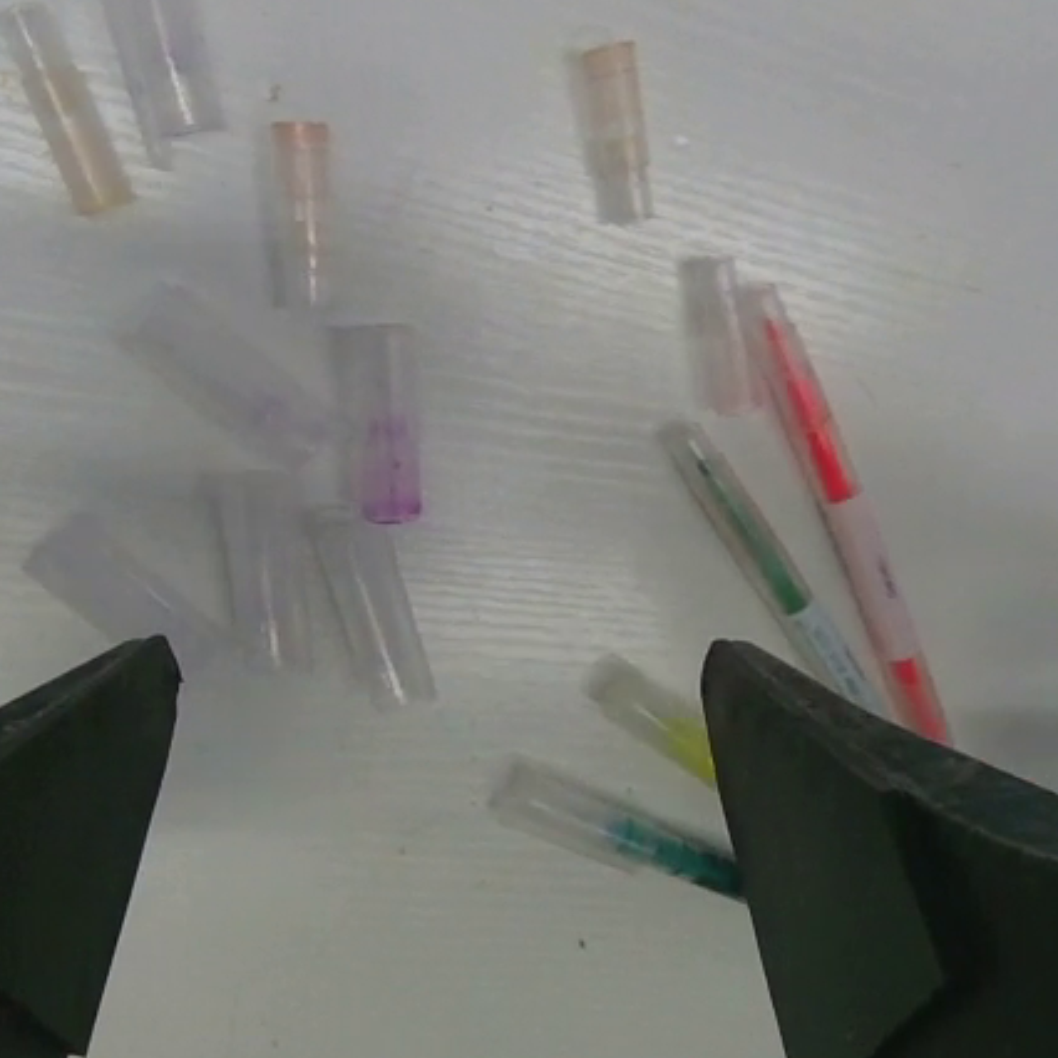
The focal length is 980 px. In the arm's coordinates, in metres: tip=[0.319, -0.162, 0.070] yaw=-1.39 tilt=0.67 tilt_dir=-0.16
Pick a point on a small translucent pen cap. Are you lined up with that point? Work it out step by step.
Small translucent pen cap: pixel (53, 85)
Going straight down, the gripper lands at: (377, 558)
Error right in the image ≈ -0.053 m
Error up in the image ≈ 0.090 m
Image right, in the arm's axes = (cos(yaw), sin(yaw)) = (cos(-1.39), sin(-1.39)) = (0.180, -0.984)
Image up, in the arm's axes = (-sin(yaw), cos(yaw)) = (0.984, 0.180)
Move = error right × image right + error up × image up = -0.053 × (0.180, -0.984) + 0.090 × (0.984, 0.180) = (0.079, 0.068) m
New position = tip + move = (0.319, -0.162) + (0.079, 0.068) = (0.398, -0.094) m
Distance to move = √(0.079² + 0.068²) = 0.104 m
Lined up (within 0.02 m)? 0.104 ≥ 0.02, so no
